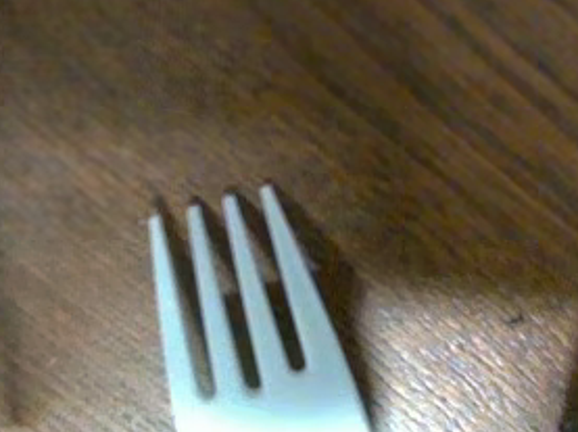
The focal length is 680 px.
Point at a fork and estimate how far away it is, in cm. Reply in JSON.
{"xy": [274, 426], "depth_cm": 8.9}
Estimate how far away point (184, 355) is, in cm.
9.2
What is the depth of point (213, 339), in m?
0.09
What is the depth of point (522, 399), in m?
0.10
